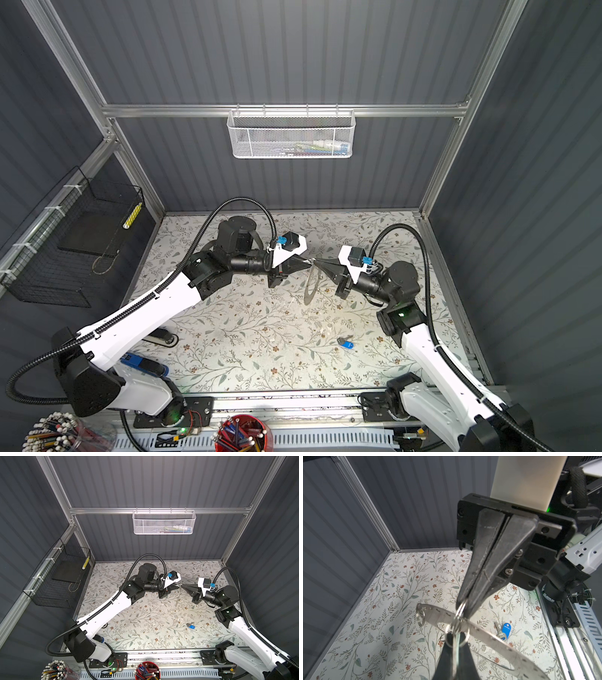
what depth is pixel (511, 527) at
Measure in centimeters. 9.4cm
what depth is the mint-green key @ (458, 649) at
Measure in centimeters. 7.3cm
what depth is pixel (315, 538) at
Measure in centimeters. 43.9cm
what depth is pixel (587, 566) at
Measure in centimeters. 28.2cm
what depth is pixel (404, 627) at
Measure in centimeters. 44.1cm
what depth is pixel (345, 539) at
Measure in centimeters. 53.4cm
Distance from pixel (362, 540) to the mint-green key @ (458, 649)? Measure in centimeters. 70.9cm
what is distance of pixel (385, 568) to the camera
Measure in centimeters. 66.0cm
